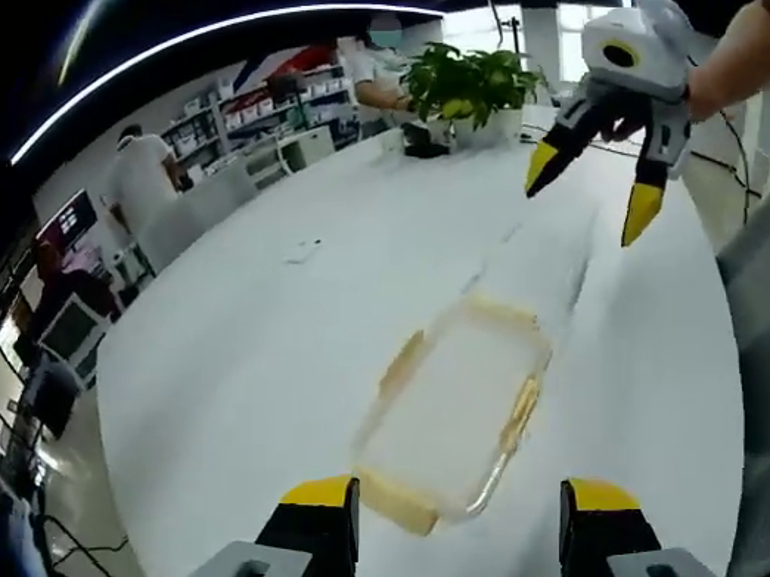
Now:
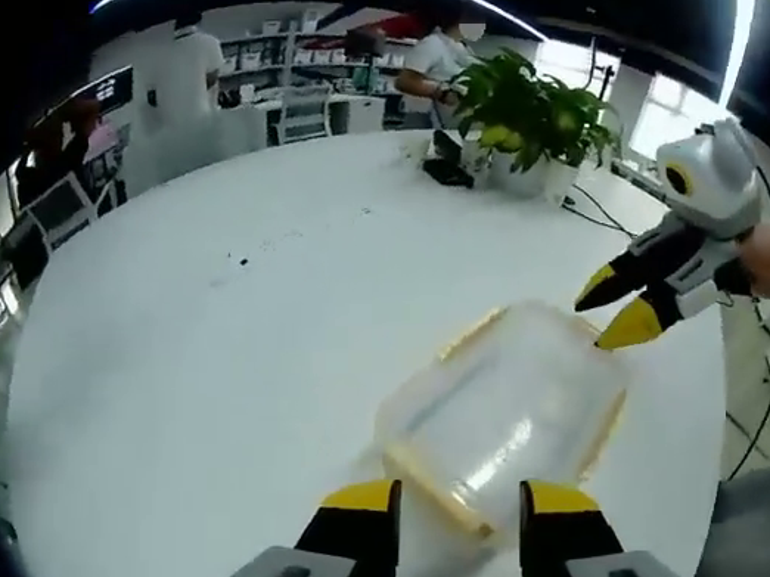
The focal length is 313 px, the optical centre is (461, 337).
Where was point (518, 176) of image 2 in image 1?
[480, 131]
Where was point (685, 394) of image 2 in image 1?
[662, 219]
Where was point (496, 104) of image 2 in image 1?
[441, 86]
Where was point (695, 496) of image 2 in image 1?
[698, 268]
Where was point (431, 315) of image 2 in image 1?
[468, 220]
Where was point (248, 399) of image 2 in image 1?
[374, 293]
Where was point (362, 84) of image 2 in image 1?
[300, 122]
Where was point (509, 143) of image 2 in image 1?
[465, 109]
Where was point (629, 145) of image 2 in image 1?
[559, 78]
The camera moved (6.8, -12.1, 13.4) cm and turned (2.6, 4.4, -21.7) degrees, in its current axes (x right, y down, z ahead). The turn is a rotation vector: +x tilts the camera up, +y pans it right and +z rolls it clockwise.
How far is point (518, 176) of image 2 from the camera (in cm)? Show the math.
Same point in image 1: (480, 131)
Lens distortion: too large to triangulate
Depth by eye: about 60.5 cm
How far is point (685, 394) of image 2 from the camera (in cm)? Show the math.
Same point in image 1: (662, 219)
Lens distortion: too large to triangulate
Depth by eye: about 32.2 cm
